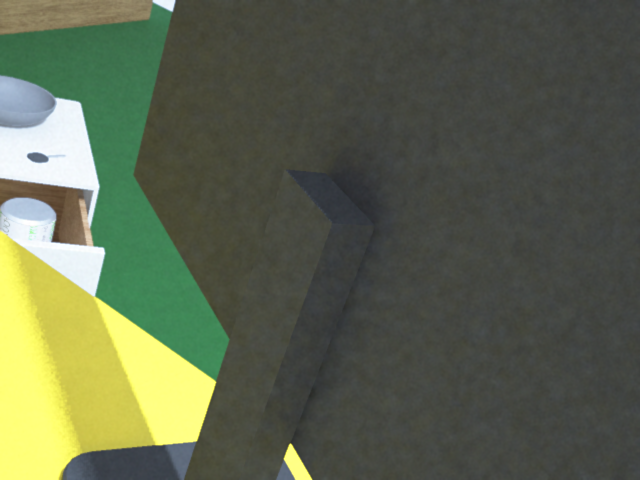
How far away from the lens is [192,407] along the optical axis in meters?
0.686

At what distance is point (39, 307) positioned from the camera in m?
0.738

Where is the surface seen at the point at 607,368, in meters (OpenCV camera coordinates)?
(0.100, 0.045, 0.293)

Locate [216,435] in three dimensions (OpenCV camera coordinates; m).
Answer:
(-0.061, 0.115, 0.494)

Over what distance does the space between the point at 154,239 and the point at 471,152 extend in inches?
99.94

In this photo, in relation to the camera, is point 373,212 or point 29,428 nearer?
point 373,212

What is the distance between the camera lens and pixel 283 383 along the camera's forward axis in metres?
0.442

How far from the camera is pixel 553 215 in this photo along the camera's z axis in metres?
0.317

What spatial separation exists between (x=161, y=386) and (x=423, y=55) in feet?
1.356

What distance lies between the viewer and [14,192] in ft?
4.261

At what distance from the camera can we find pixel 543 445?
317mm

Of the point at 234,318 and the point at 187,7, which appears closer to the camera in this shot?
the point at 234,318

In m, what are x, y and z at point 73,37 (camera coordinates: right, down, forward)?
(-1.284, -1.055, 4.386)

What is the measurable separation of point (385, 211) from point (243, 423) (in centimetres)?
14.9

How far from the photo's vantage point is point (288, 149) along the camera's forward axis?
1.601 ft

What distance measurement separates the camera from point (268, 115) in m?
0.510

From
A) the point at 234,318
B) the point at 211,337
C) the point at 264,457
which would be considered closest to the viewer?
the point at 264,457

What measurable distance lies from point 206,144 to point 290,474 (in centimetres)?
25.6

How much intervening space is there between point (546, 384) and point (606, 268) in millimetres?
51

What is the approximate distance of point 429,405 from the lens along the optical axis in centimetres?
37.3

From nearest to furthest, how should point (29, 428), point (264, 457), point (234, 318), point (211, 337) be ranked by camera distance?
point (264, 457)
point (234, 318)
point (29, 428)
point (211, 337)

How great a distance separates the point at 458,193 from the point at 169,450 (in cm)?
35.6
